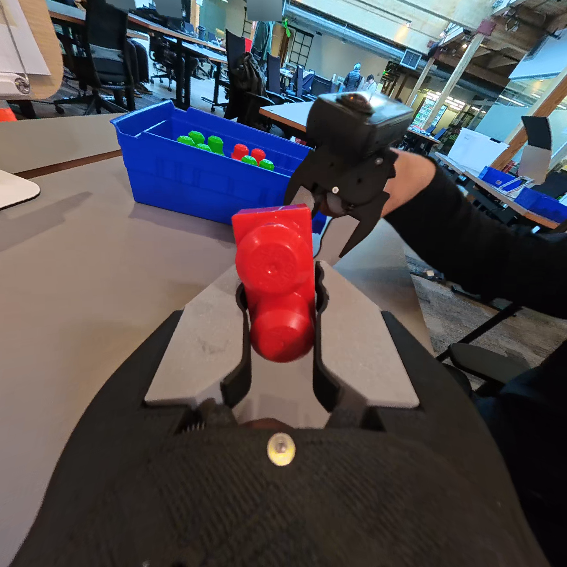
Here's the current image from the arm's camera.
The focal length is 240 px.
the surface at (x=335, y=520) to the surface at (x=230, y=213) dist ... 36.5 centimetres
the surface at (x=94, y=444) to the surface at (x=497, y=186) dist ... 303.0 centimetres
the surface at (x=31, y=504) to the surface at (x=444, y=294) dist ... 241.0 centimetres
the surface at (x=94, y=444) observed depth ... 5.4 centimetres
camera distance the surface at (x=444, y=294) minus the surface at (x=31, y=504) ... 188.9 centimetres
